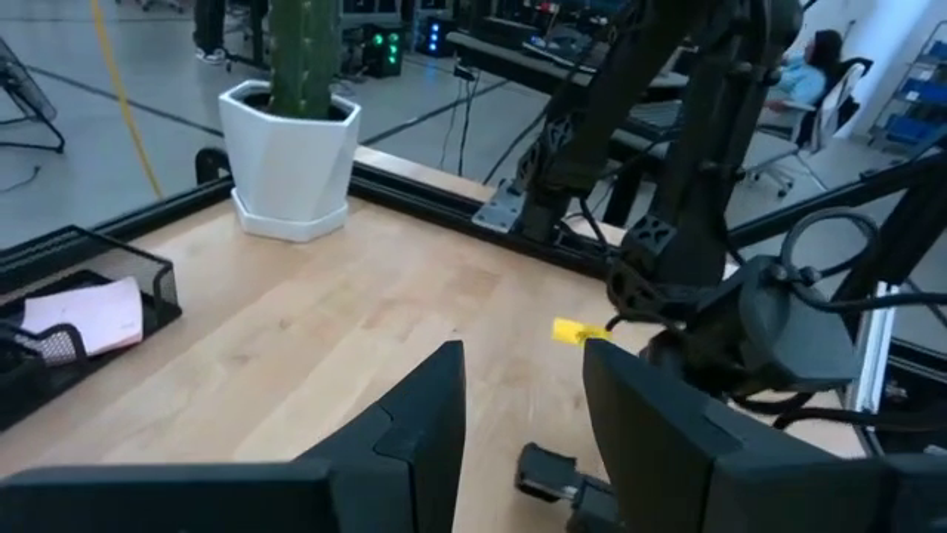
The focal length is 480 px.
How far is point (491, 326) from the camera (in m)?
0.477
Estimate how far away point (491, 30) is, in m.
1.177
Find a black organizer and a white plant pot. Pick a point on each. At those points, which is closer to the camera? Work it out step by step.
Black organizer: at (70, 259), depth ≈ 40.7 cm
White plant pot: at (290, 154), depth ≈ 47.6 cm
Compare the depths: 40.7 < 47.6
Closer to the camera: black organizer
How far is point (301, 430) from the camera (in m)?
0.336
